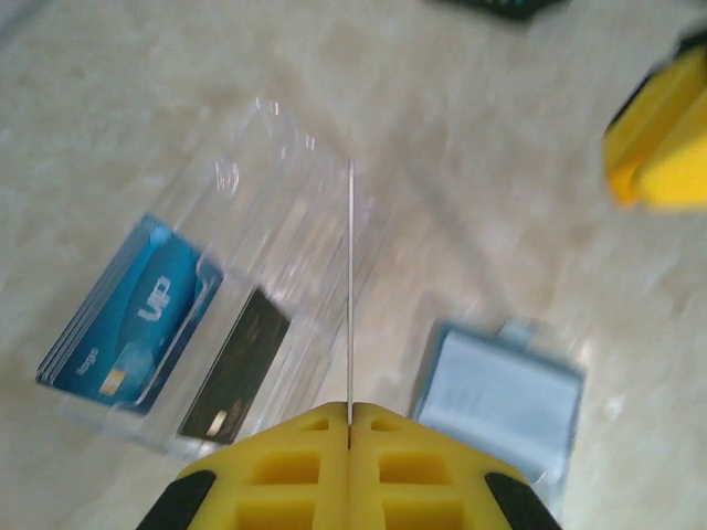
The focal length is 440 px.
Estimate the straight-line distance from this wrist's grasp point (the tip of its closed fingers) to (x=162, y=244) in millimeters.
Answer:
158

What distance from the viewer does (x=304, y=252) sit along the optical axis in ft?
1.097

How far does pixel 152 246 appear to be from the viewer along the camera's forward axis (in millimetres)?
211

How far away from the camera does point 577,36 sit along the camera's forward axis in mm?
435

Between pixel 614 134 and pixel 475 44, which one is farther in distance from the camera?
pixel 475 44

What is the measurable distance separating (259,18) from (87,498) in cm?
43.4

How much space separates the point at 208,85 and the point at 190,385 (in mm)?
292

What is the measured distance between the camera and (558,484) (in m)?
0.274

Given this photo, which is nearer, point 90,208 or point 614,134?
point 614,134

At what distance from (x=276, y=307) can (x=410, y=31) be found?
1.072ft

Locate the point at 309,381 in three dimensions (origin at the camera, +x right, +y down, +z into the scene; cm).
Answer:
(-2.5, 7.7, 29.7)

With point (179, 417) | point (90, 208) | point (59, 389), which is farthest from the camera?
point (90, 208)

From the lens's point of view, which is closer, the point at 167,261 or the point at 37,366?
the point at 167,261

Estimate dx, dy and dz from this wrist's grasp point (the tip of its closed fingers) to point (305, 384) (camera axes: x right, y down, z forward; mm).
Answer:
(-28, 45, 202)

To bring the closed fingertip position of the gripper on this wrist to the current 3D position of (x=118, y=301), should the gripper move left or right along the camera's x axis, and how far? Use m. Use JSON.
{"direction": "left", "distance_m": 0.106}

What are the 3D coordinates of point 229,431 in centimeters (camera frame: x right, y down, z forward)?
(-6.8, 9.4, 25.0)

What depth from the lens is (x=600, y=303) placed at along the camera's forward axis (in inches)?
12.75

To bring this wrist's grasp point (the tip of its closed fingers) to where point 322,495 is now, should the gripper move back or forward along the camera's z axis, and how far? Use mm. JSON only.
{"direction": "back", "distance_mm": 34}

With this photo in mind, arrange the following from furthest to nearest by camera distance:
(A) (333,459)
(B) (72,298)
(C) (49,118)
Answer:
(C) (49,118)
(B) (72,298)
(A) (333,459)

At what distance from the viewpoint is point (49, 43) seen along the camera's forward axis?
412 mm

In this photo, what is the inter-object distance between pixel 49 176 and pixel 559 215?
42.1cm

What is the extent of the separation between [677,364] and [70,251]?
17.96 inches

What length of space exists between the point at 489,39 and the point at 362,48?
12.8cm

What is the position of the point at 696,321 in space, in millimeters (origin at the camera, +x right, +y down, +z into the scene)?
(261, 40, 320)

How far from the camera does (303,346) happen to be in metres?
0.306

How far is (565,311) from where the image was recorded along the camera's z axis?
0.321 m

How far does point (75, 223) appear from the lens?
339 mm
